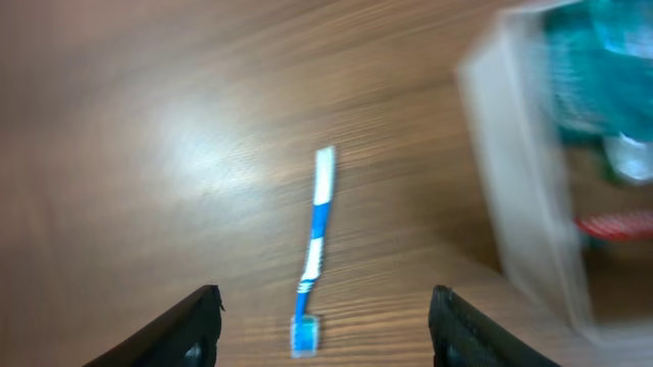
The spot at (343,57) is how far from the camera? Tell me briefly.
Close to 291 mm.
Which object lies further away from the lens, the spot at (603,180) or the spot at (88,253)? Tell me briefly.
Probably the spot at (88,253).
Is the spot at (445,309) more in the foreground than the spot at (394,173)? (yes/no)
yes
If I'm looking through this camera, how far away is the spot at (21,246)? Tell me briefly.
I'd estimate 347 mm.
the depth at the spot at (626,336)? Tell me briefly.
Estimated at 269 mm.
